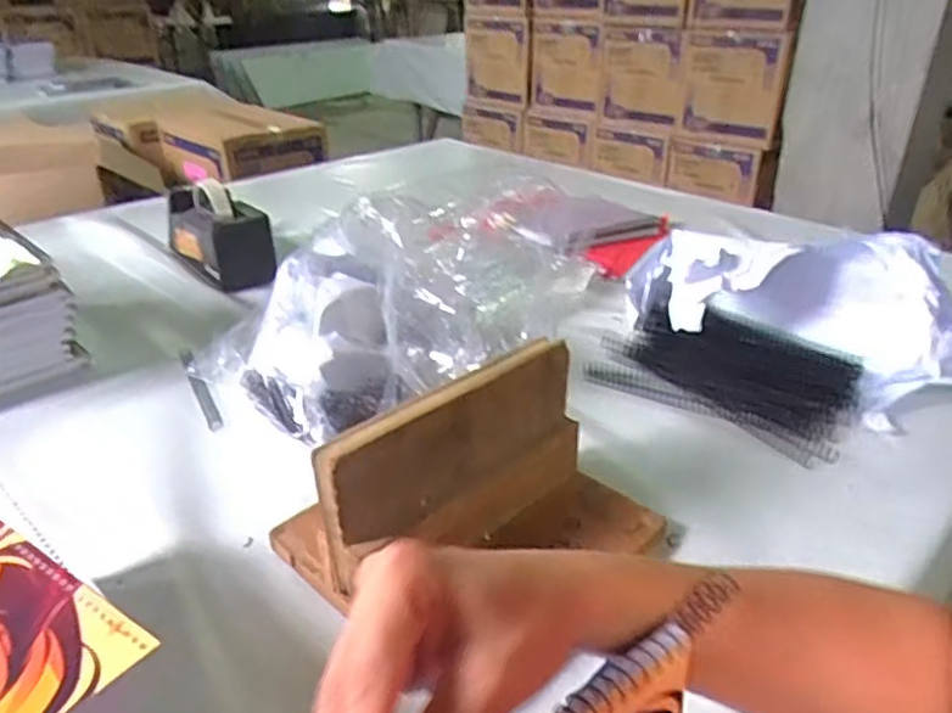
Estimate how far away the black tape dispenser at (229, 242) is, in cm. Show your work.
Edge pixels: (167, 202), (275, 274)
Actual size ≈ 17.6 cm
Apparent size = √((275 − 167)² + (274 − 202)²) = 130 px
Focal length ≈ 710 px
Depth = focal length × actual size / apparent size = 710 × 17.6 / 130 = 96.1 cm
